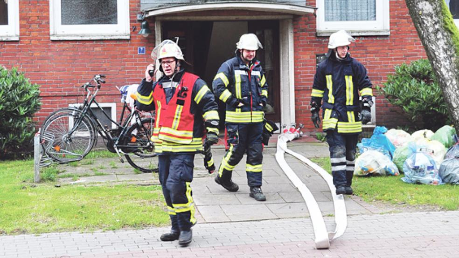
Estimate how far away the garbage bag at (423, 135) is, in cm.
2034.8
